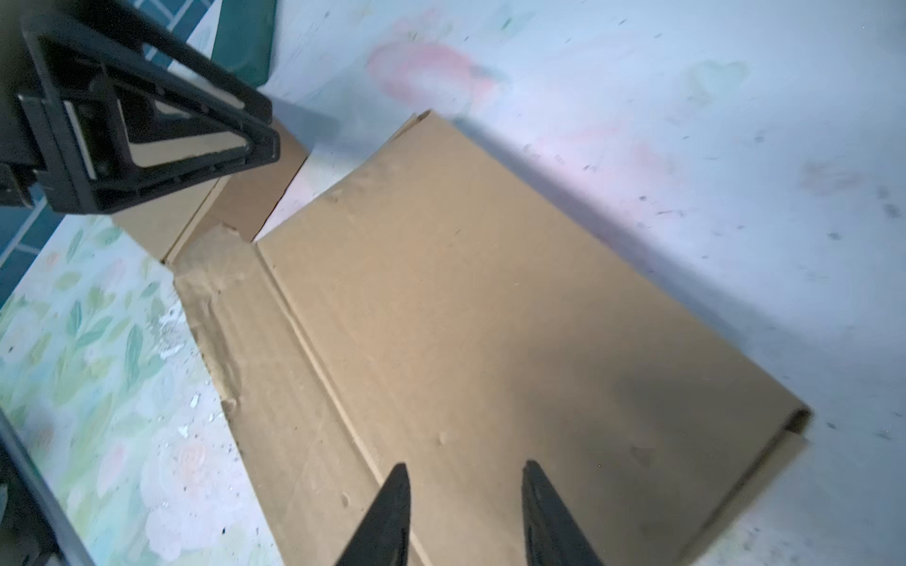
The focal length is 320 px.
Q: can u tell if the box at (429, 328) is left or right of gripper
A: Left.
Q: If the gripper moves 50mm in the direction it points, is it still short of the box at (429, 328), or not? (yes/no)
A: Yes.
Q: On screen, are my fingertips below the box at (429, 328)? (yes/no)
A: Yes.
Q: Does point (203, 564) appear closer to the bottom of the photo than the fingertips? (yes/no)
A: Yes.
